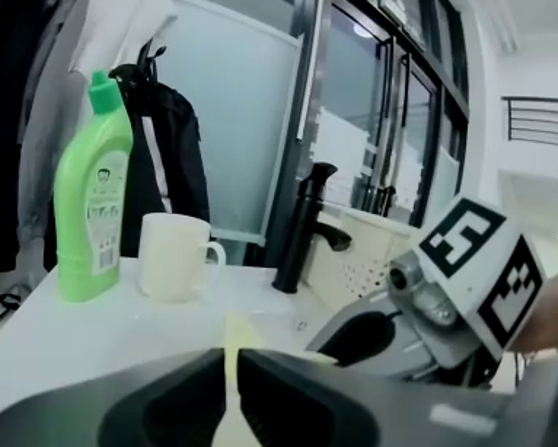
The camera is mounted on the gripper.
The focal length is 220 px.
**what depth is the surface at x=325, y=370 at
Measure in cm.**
7.6 centimeters.

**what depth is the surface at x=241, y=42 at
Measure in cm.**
101.3 centimeters.

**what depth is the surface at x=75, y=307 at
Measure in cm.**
15.3 centimeters.

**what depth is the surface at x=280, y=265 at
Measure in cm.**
36.0 centimeters.

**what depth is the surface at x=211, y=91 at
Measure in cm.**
99.3 centimeters.

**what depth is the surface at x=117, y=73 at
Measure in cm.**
32.0 centimeters.

